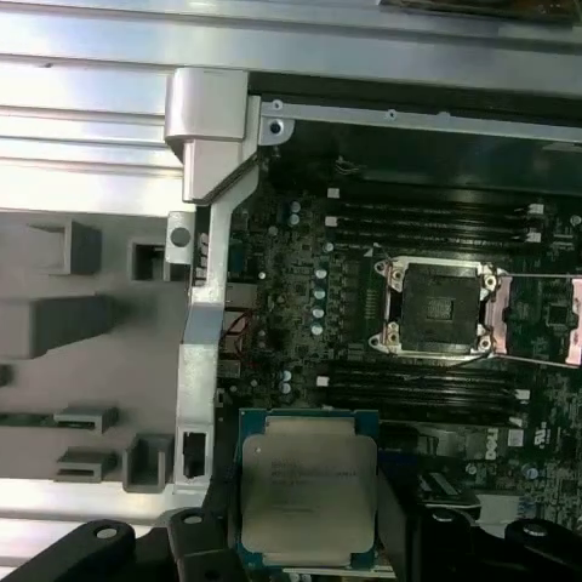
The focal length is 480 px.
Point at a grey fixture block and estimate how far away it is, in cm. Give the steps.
Location: (148, 460)
Edge pixels: (147, 434), (147, 492)
Apparent size = 492 - 434 = 58 px
True size ≈ 4.3 cm
Distance = focal length × true size / apparent size = 480 × 4.3 / 58 = 35.6 cm
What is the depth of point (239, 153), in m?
0.211
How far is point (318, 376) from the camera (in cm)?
35.3
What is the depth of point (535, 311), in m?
0.364
